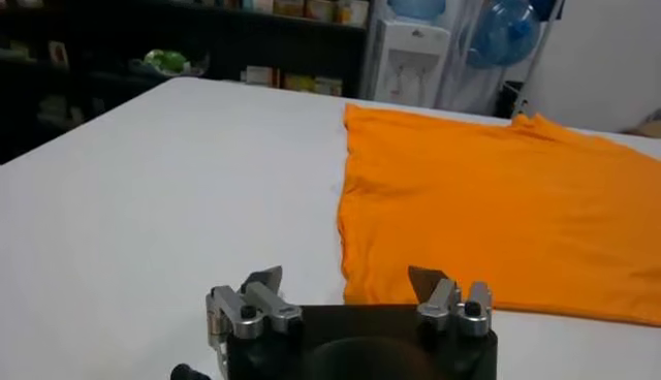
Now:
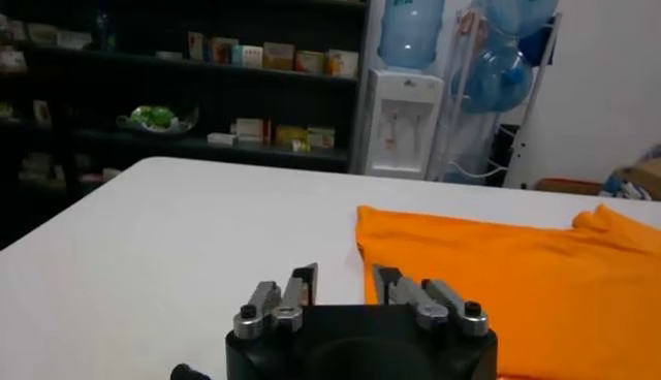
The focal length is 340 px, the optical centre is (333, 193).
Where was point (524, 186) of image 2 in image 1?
hidden
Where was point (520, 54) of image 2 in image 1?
[530, 7]
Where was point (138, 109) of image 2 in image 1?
[151, 53]
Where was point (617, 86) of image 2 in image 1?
[626, 45]
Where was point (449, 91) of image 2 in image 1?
[457, 45]
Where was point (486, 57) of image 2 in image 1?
[495, 9]
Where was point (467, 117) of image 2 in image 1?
[473, 72]
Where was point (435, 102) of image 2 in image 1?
[441, 54]
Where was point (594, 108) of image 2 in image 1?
[601, 68]
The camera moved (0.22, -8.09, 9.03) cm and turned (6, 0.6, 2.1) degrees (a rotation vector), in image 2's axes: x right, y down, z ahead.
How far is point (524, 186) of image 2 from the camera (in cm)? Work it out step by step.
Same point in image 1: hidden, so can't triangulate
Depth ≈ 178.7 cm
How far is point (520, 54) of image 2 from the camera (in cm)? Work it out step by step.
Same point in image 1: (530, 7)
Lens distortion: small
With the camera's turn undone = (530, 7) rotated by (-6, -0.6, -2.1) degrees = (510, 45)
Shift in x = 510 − 520 = -10 px
Pixels from centre = 510 − 333 = 177 px
Depth = (focal length × move right − pixels from centre × move ahead) ÷ shift = (340 × 0.22 − 177 × 9.03) ÷ (-10) = (74.8 − 1598.31) ÷ (-10) = -1523.51 ÷ (-10) = 152.4 cm
